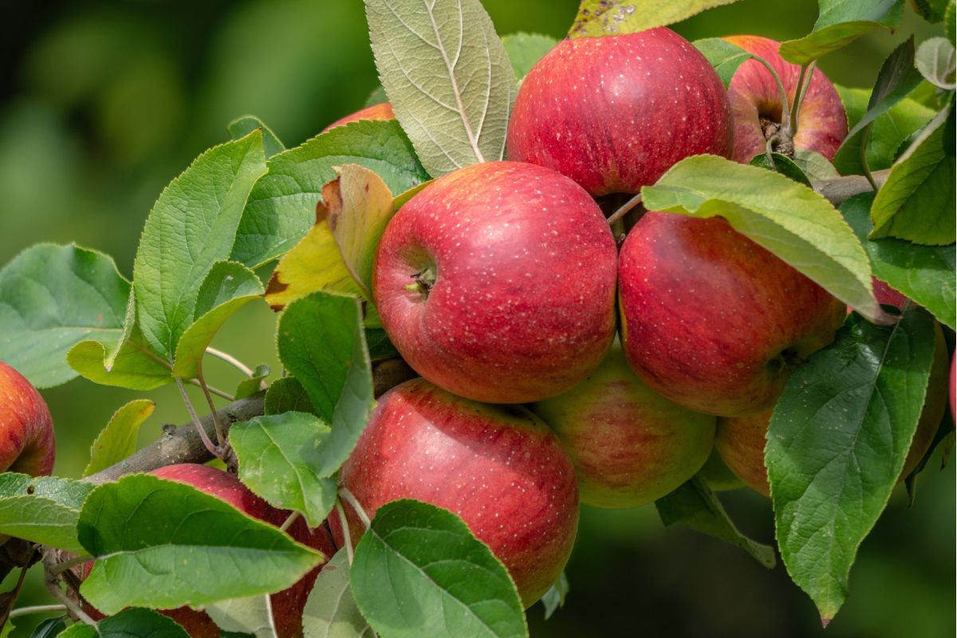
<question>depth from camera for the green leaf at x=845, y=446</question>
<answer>approximately 0.456 m</answer>
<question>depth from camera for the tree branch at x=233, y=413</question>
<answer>approximately 0.519 m</answer>
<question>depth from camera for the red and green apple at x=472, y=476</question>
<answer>approximately 0.473 m</answer>
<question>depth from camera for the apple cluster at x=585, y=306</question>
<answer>approximately 0.464 m</answer>
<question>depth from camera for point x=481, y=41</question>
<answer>approximately 0.535 m</answer>
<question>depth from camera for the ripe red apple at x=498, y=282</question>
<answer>approximately 0.457 m</answer>
